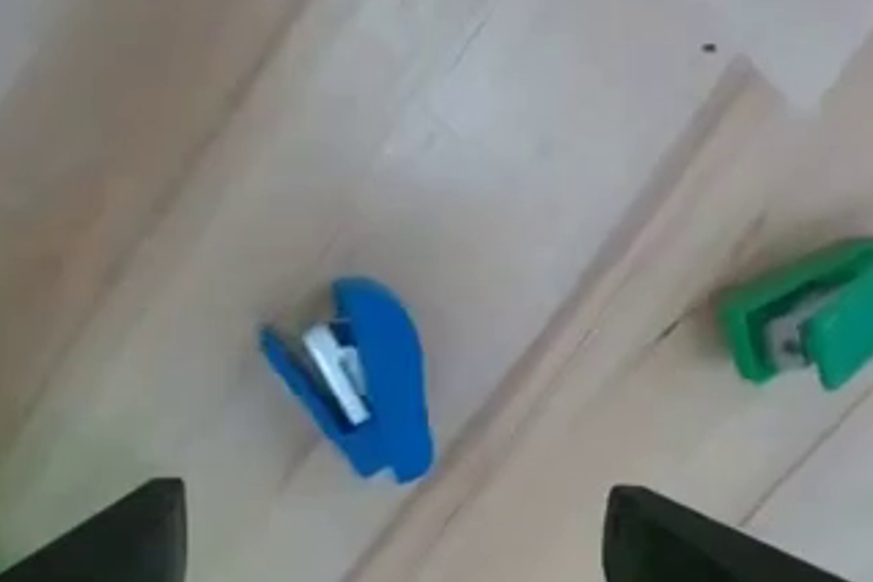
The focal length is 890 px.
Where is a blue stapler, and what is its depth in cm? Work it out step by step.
Location: (352, 371)
Edge pixels: (326, 322), (432, 458)
Span in the image = √((432 − 326)² + (458 − 322)²) = 172 px
Actual span ≈ 3.3 cm
Distance from the camera = focal length × actual span / span in the image = 890 × 3.3 / 172 = 17.1 cm
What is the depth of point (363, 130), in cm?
16.6
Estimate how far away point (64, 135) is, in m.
0.158
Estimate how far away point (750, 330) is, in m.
0.177
